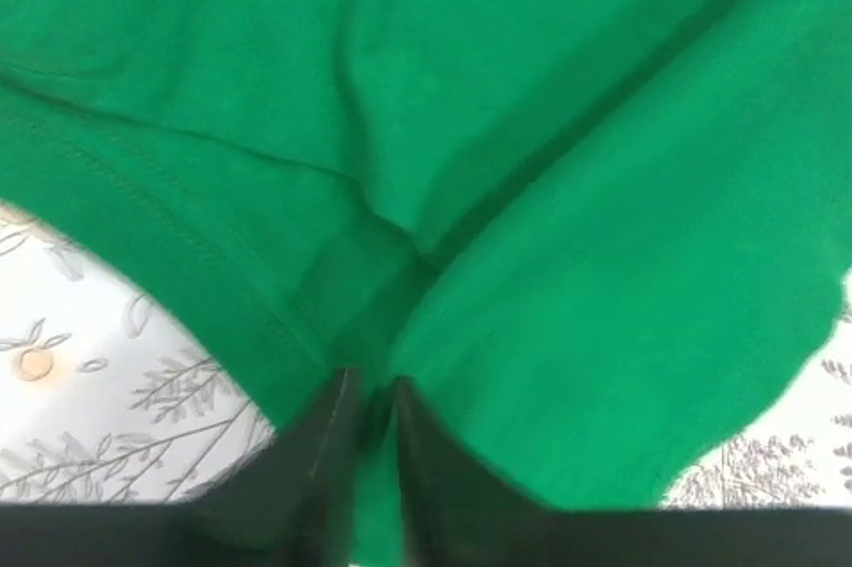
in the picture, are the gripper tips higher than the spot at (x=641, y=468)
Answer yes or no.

yes

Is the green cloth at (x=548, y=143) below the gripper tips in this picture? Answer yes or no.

no

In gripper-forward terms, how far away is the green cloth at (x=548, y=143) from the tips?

6.3 cm

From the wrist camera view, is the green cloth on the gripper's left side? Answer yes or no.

no

